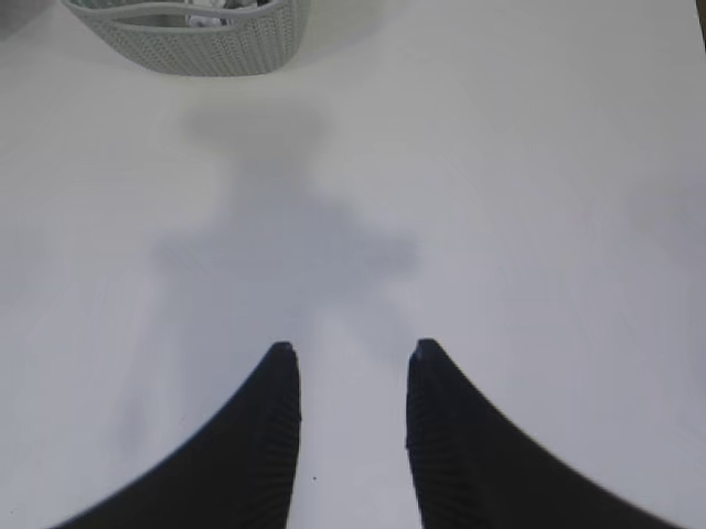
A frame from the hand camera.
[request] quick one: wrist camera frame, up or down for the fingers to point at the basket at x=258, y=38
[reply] Up
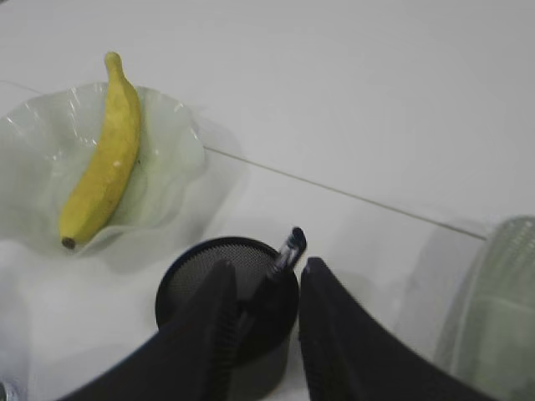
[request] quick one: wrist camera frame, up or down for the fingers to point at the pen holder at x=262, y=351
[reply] Down
